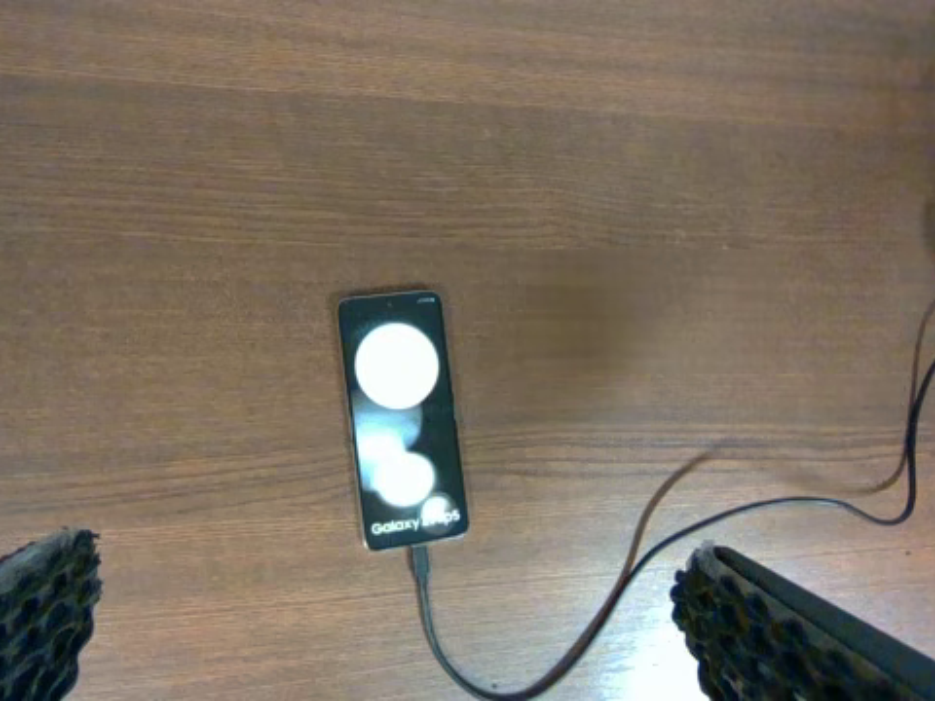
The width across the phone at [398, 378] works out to 3 in.
